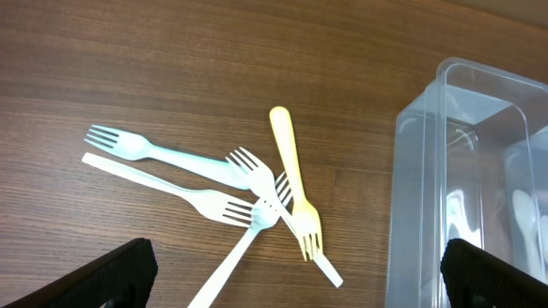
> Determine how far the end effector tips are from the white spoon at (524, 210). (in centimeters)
about 35.4 cm
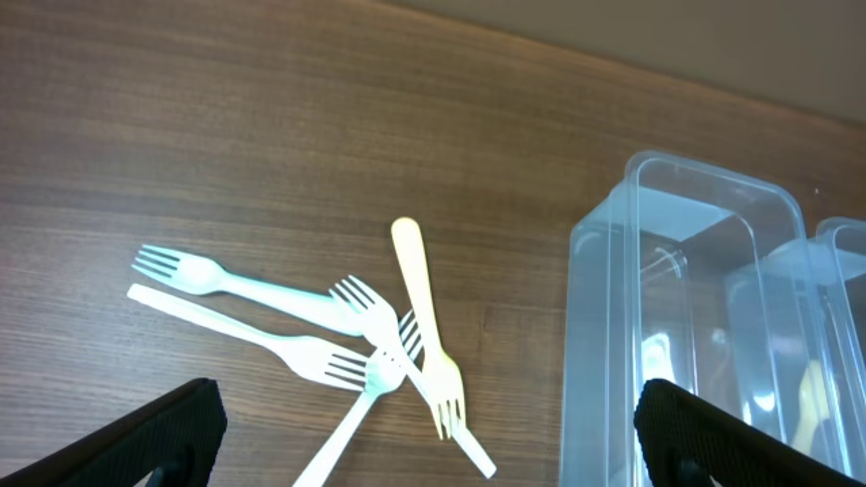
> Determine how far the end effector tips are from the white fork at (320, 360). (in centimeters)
about 21.6 cm
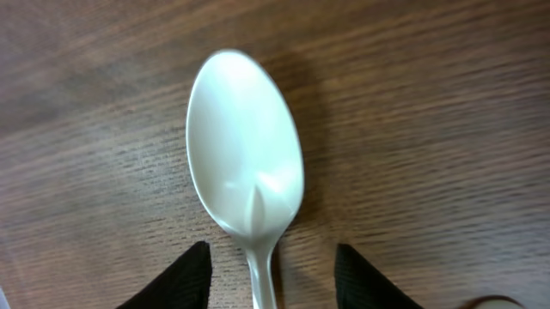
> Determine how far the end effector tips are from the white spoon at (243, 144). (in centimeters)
about 3.9 cm
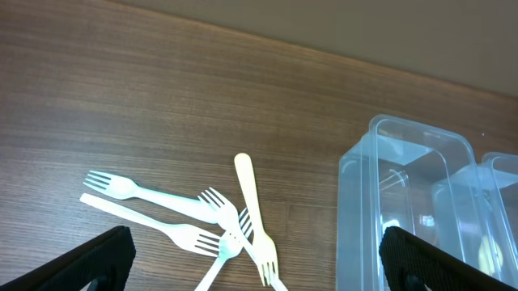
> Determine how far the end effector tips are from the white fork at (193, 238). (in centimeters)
about 22.6 cm
